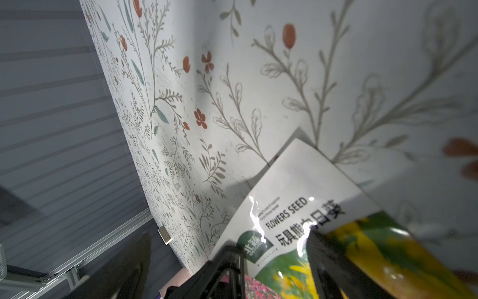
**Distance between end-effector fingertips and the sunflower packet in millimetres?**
47 mm

